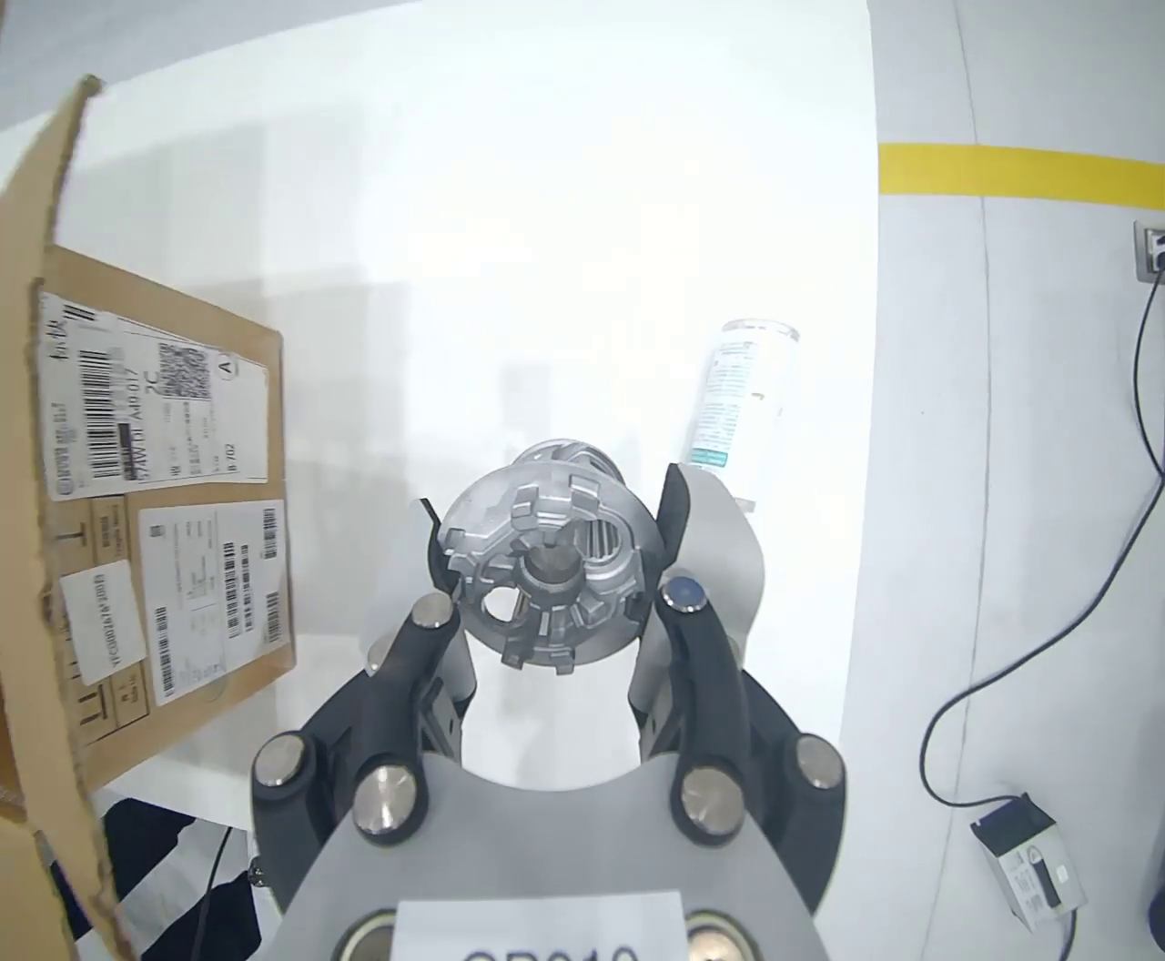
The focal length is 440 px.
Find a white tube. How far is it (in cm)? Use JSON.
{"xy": [747, 401], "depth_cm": 21.3}
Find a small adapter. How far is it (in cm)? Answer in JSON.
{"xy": [1028, 856], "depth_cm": 70.5}
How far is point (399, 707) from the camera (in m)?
0.069
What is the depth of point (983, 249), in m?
0.746
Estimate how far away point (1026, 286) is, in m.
0.738
